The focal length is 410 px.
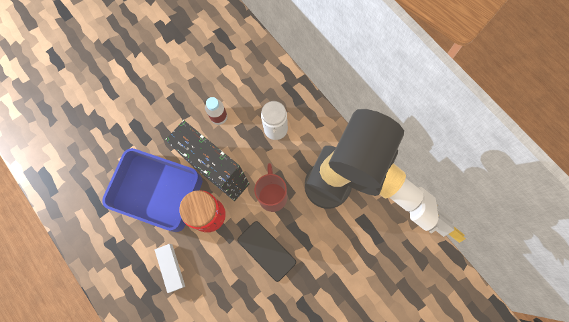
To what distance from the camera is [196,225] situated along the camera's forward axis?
889 millimetres

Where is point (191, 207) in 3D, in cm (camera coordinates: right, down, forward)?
(-20.4, 10.3, 89.8)

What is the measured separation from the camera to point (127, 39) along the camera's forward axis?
114.9cm

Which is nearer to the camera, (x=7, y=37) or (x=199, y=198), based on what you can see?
(x=199, y=198)

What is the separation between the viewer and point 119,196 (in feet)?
3.388

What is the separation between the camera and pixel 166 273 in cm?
96.1

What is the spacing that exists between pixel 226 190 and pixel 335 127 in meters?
0.352

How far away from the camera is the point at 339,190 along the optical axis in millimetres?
857

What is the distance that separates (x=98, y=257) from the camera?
0.999 metres

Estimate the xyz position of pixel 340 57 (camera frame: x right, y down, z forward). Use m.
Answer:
(0.166, -0.307, 1.211)

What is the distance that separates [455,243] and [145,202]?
1012 mm

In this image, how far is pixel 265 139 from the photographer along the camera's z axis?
1.065 m

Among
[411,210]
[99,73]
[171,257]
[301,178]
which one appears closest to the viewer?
[411,210]

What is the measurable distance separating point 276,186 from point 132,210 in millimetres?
366

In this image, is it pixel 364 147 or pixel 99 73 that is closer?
pixel 364 147

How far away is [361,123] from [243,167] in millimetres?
484

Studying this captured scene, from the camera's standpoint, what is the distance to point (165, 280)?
95.7cm

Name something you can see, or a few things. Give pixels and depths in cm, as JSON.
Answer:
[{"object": "mug", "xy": [271, 191], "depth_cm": 102.6}, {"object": "block", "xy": [170, 268], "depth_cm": 96.3}, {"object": "phone", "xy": [266, 251], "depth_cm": 98.5}, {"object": "bottle", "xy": [216, 111], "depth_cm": 100.6}]
